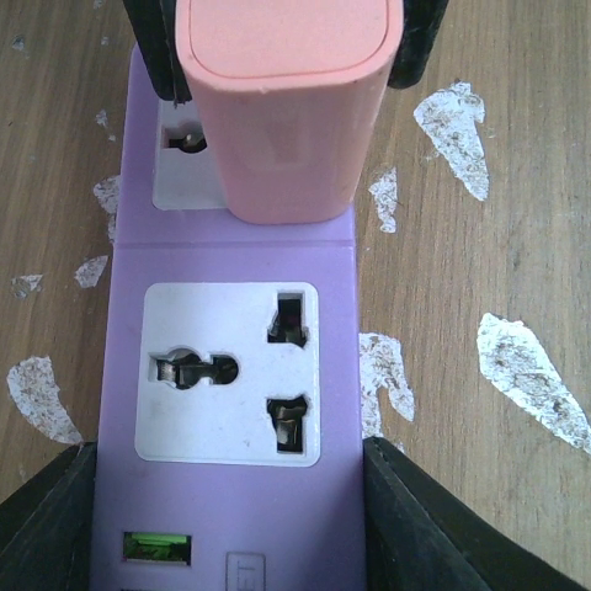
In a straight line, how far is the socket @ x=228, y=390 from the fingertips (mm)?
Answer: 19
How far must I translate sideways so my jaws align with the pink plug @ x=288, y=74 (mm)? Count right as positive.
Answer: +7
How big is the gap between the gripper tips and the purple power strip @ x=271, y=528 (mm)?
Answer: 16
In the gripper frame, how far must I translate up or down so I'm aligned with the pink plug @ x=288, y=74 (mm)? Use signs: + is up.
Answer: +72
